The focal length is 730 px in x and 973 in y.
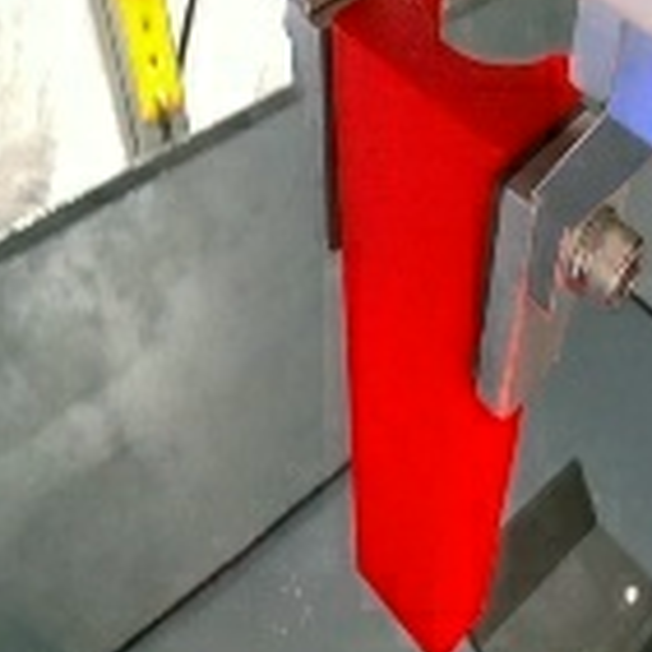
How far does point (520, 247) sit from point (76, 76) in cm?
51.2

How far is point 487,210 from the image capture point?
0.391 feet

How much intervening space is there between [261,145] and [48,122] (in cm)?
15.6

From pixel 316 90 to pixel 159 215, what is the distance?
1.320 ft

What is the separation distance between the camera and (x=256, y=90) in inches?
25.82

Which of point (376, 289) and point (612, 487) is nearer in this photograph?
point (376, 289)

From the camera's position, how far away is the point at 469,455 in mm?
163

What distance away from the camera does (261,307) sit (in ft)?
1.75

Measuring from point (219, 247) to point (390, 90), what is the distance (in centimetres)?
41.3

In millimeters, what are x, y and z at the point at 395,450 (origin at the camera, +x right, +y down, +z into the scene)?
(18, 24, 181)

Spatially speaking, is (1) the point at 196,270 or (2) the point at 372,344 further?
(1) the point at 196,270

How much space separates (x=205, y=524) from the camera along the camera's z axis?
501 millimetres

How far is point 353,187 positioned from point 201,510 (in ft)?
1.27

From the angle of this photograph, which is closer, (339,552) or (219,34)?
(339,552)

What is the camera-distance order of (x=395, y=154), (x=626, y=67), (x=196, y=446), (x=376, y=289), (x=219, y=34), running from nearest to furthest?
(x=626, y=67) → (x=395, y=154) → (x=376, y=289) → (x=196, y=446) → (x=219, y=34)

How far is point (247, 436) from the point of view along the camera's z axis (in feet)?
1.70

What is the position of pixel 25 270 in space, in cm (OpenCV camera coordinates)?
(-19.1, -2.5, 48.3)

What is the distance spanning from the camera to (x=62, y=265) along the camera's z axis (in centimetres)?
49.1

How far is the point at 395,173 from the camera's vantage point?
0.13 m

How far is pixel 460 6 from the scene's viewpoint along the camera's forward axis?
2.149ft

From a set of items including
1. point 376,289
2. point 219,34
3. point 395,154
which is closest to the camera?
point 395,154

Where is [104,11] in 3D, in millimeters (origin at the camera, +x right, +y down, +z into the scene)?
(-157, -167, 550)

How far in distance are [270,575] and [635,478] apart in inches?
11.01
